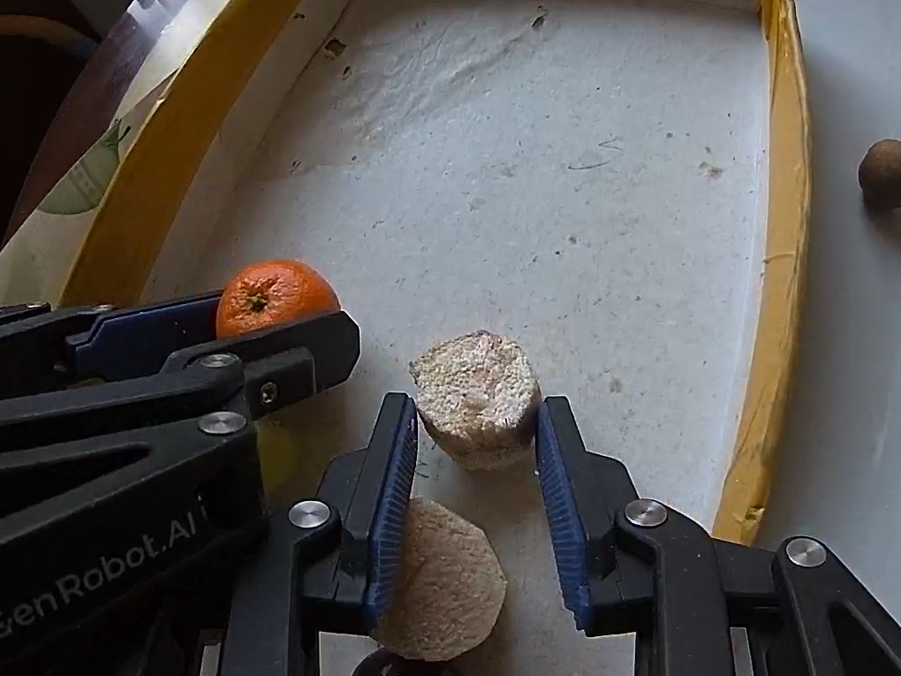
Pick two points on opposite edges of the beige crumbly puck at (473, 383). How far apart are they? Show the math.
True span ≈ 3.3 cm
Edge pixels: (458, 336), (501, 467)
Span in the image = √((501 − 458)² + (467 − 336)²) = 138 px
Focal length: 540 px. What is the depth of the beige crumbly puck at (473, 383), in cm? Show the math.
Distance from the camera = focal length × true span ÷ span in the image = 540 × 3.3 ÷ 138 = 12.9 cm
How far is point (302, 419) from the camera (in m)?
0.149
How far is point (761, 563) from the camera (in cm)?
6.9
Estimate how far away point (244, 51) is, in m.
0.179
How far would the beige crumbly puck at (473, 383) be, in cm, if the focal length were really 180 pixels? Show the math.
Distance from the camera = focal length × true span ÷ span in the image = 180 × 3.3 ÷ 138 = 4.3 cm
